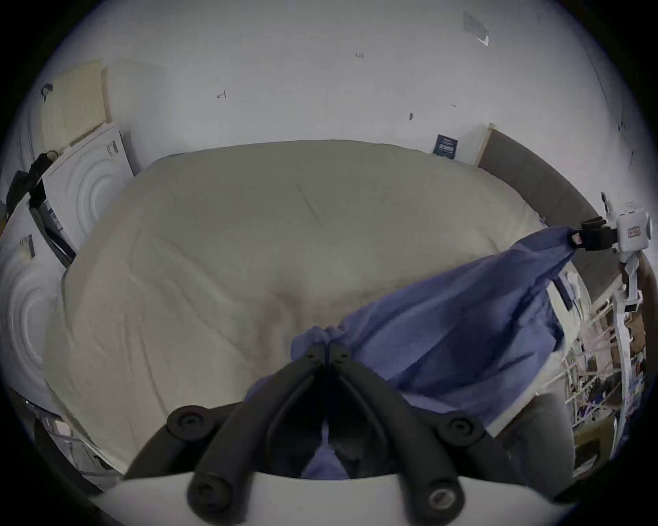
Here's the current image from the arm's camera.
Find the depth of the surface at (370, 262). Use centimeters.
32.7
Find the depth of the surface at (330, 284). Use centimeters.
29.4
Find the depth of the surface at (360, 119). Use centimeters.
80.8
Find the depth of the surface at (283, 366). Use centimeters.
21.4
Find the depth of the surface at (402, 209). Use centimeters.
44.6
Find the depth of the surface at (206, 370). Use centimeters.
19.4
